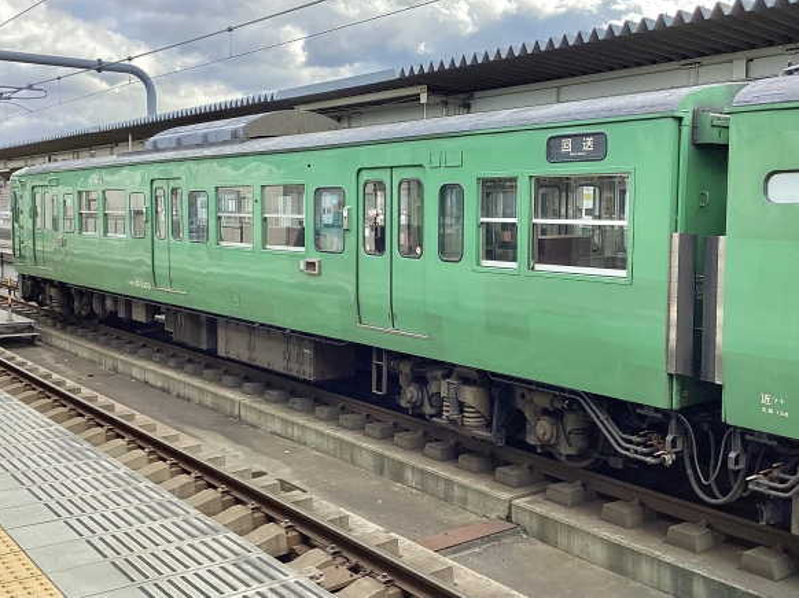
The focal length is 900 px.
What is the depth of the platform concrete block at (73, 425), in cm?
1004.7
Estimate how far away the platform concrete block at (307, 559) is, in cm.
628.1
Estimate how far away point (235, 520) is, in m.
7.000
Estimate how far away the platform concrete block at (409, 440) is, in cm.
981.2
